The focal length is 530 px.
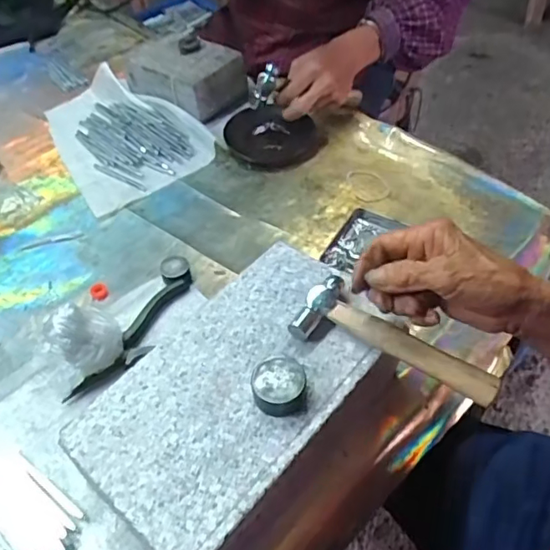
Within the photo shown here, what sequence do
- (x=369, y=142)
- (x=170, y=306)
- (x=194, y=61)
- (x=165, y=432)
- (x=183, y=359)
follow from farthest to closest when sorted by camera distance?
(x=194, y=61) > (x=369, y=142) > (x=170, y=306) > (x=183, y=359) > (x=165, y=432)

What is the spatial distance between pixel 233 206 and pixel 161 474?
1.185ft

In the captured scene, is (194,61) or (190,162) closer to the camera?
(190,162)

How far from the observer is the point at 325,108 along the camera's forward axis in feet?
2.303

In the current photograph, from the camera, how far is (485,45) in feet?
6.012

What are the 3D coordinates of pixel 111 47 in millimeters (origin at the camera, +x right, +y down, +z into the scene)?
(-300, -418, 973)

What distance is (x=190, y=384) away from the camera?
394 millimetres

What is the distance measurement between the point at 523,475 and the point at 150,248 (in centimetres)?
43.6

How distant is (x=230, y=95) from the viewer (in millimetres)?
801

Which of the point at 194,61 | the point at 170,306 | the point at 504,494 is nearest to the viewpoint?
the point at 504,494

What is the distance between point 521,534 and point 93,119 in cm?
73.8

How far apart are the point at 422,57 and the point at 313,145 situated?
20.8 cm

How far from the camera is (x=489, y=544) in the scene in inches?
17.32

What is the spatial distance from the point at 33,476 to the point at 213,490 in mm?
182

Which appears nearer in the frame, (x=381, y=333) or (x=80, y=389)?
(x=381, y=333)

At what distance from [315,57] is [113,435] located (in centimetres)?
52.1

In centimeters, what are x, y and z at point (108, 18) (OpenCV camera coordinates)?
(-34.0, -52.3, 108.3)

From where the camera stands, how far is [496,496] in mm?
452

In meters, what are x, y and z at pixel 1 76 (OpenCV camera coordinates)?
(-0.489, -0.355, 0.949)

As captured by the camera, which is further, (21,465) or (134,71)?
(134,71)

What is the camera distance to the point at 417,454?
47.0 cm

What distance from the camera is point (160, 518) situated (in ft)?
1.092

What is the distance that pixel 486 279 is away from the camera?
33.3 centimetres
